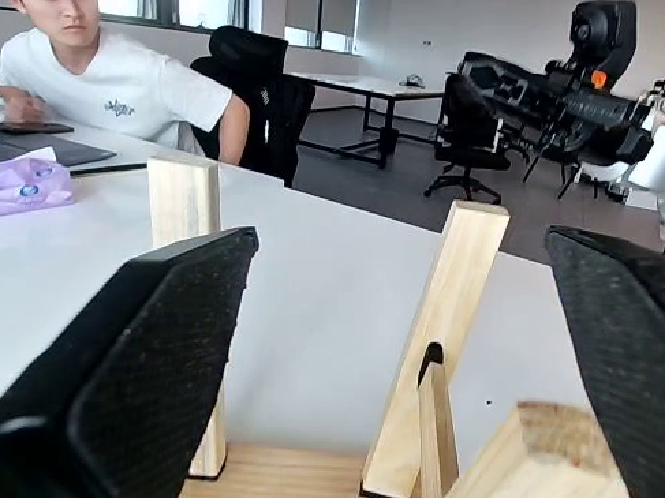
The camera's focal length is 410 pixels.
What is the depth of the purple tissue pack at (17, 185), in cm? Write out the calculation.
True span ≈ 8.1 cm
Edge pixels: (13, 160), (22, 212)
Apparent span = √((22 - 13)² + (212 - 160)²) = 53 px
Depth = focal length · true span / apparent span = 410 · 8.1 / 53 = 62.7 cm
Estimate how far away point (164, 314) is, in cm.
6.2
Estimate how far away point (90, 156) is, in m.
0.882
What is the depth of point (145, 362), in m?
0.057
